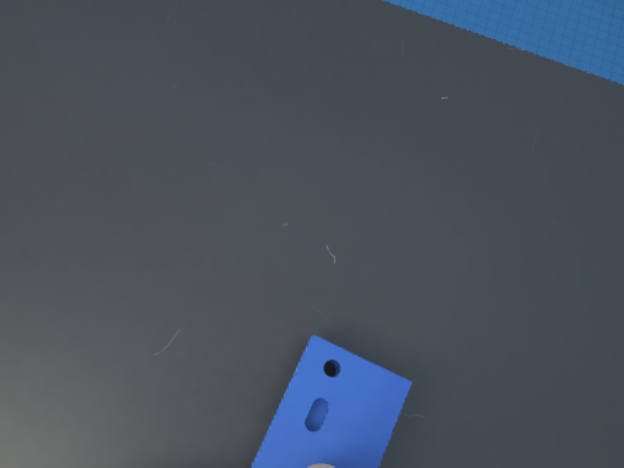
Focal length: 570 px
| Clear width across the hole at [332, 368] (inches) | 0.3 inches |
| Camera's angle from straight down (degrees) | 17° |
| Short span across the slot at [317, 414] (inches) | 0.3 inches |
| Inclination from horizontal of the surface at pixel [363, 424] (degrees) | 0° |
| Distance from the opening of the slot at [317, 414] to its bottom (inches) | 0.2 inches |
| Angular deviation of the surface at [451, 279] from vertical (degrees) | 90° |
